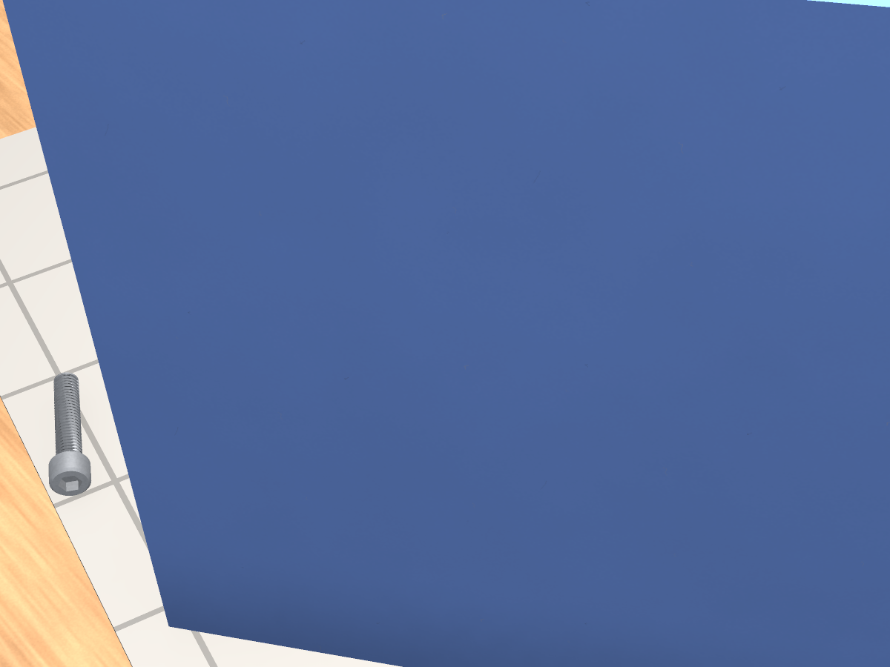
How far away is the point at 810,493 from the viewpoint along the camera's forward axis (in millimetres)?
389

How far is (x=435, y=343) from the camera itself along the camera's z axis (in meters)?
0.385

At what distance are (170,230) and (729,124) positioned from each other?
0.126 metres

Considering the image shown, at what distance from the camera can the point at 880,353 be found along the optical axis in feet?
1.166

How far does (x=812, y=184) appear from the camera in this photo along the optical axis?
33.1cm

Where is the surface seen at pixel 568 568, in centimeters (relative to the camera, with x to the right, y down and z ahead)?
(3.0, 5.7, 42.7)

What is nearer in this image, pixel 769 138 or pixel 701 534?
pixel 769 138

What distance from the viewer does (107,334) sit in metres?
0.409

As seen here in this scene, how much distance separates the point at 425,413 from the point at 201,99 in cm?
9.3

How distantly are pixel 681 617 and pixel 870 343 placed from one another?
0.105 metres

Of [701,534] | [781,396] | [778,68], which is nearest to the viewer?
[778,68]

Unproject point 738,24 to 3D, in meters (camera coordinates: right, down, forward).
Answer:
(0.052, -0.055, 0.310)

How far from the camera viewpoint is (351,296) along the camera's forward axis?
38.1cm

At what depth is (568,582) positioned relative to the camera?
0.431 metres

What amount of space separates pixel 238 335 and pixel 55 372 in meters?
0.185

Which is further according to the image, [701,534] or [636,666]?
[636,666]

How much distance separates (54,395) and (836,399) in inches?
10.70

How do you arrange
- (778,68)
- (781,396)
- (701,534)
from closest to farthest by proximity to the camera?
(778,68) → (781,396) → (701,534)

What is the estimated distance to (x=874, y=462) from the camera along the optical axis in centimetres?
37.7

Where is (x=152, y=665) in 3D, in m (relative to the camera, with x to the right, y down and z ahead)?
(-0.080, 0.091, 0.478)

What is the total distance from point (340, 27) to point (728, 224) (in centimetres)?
8.5

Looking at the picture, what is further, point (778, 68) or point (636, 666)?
point (636, 666)

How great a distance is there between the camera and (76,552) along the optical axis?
20.05 inches
